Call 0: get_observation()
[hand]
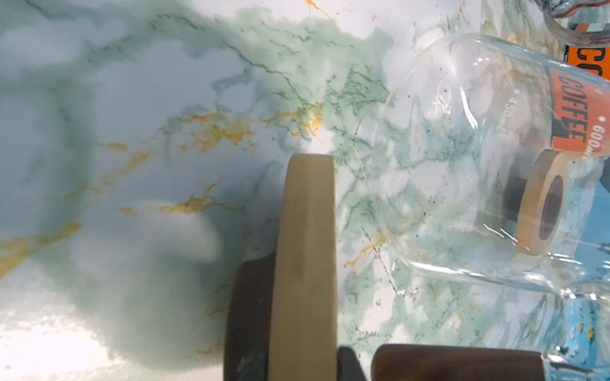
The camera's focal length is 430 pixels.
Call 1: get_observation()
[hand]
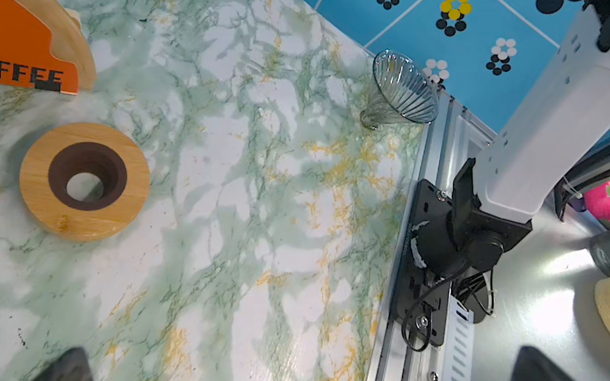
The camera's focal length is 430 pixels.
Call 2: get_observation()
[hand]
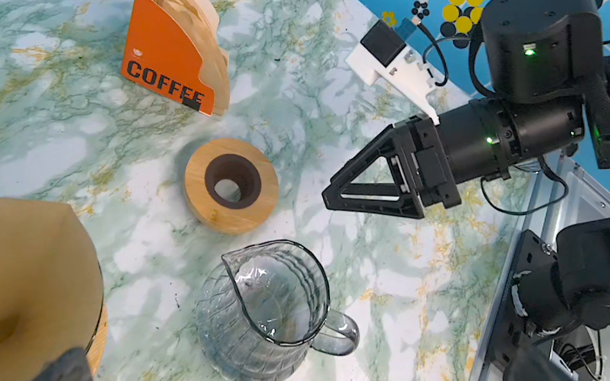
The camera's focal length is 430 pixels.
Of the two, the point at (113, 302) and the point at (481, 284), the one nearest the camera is the point at (113, 302).
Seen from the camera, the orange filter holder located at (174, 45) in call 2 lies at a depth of 42.6 centimeters.
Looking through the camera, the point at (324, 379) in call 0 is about 8.1 centimeters away.
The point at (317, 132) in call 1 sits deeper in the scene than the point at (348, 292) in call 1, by 7.4 centimeters.
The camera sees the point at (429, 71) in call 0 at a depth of 22.2 centimeters.
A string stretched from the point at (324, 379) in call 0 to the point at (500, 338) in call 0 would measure 41.3 centimeters.
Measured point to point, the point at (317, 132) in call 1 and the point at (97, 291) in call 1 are 30.9 centimeters apart.
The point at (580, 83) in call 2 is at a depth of 30.2 centimeters.
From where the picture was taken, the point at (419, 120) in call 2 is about 32.7 centimeters away.
